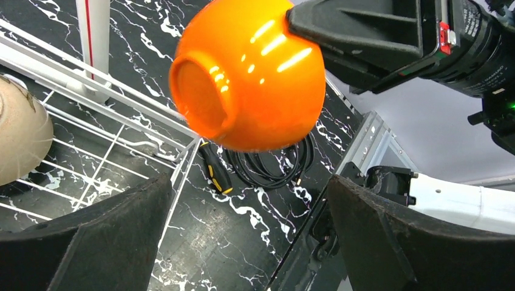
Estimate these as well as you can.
gripper tip distance to the screwdriver - 253mm
fingertip advance needed to reach the tan bowl @ x=25, y=122 - 89mm
forward distance from the fingertips along the gripper's axis to the orange bowl @ x=247, y=77 - 40mm
the tan bowl @ x=25, y=122 lateral position vs fingertips - Left: 208mm
